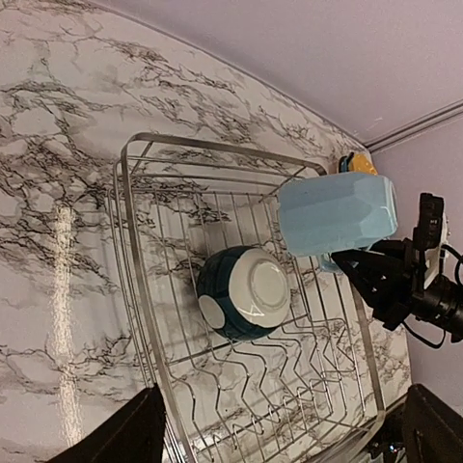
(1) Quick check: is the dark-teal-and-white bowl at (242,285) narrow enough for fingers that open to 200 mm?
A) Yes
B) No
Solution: A
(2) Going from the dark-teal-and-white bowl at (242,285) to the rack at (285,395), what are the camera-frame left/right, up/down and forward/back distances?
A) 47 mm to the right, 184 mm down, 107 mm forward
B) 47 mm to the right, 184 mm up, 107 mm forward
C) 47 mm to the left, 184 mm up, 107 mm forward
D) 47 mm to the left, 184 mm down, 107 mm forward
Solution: A
